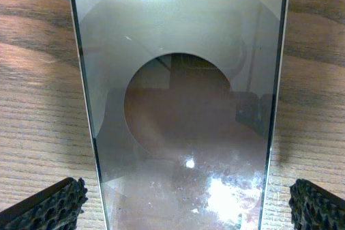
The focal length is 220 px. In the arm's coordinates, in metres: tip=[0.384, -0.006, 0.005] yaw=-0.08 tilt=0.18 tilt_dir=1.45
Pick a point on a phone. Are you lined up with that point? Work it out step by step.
Phone: at (183, 127)
Where the gripper would land: (185, 182)
Offset right in the picture ≈ -0.002 m
Offset up in the picture ≈ 0.027 m
Picture right, in the arm's axes = (cos(yaw), sin(yaw)) = (cos(-0.08), sin(-0.08)) = (0.997, -0.080)
Picture up, in the arm's axes = (-sin(yaw), cos(yaw)) = (0.080, 0.997)
Move = offset right × picture right + offset up × picture up = -0.002 × (0.997, -0.080) + 0.027 × (0.080, 0.997) = (0.000, 0.027) m
Goal = tip + move = (0.384, -0.006) + (0.000, 0.027) = (0.384, 0.021) m
Distance to move = √(0.000² + 0.027²) = 0.027 m
Lined up (within 0.02 m)? 0.027 ≥ 0.02, so no
